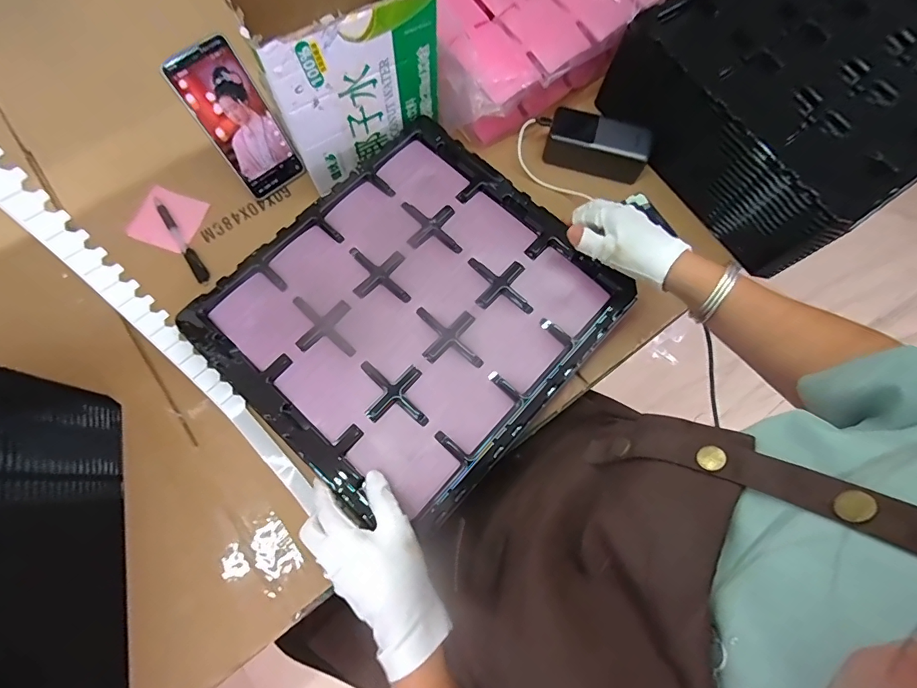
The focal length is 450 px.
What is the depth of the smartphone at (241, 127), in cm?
52.7
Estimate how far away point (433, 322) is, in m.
0.470
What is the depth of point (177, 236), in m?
0.555
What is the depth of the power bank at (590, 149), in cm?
59.1
